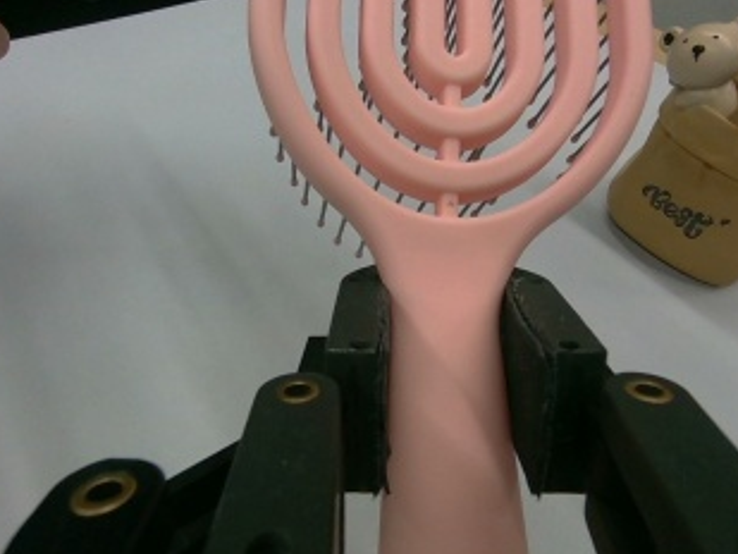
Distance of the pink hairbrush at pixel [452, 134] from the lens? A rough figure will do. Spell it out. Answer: nine centimetres
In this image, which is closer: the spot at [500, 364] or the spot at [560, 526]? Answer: the spot at [500, 364]
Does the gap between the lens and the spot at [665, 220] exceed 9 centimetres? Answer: yes
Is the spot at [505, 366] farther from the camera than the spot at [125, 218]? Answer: no
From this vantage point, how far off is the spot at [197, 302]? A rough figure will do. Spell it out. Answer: twenty-four centimetres
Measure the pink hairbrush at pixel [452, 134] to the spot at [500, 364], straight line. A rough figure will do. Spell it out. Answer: four centimetres
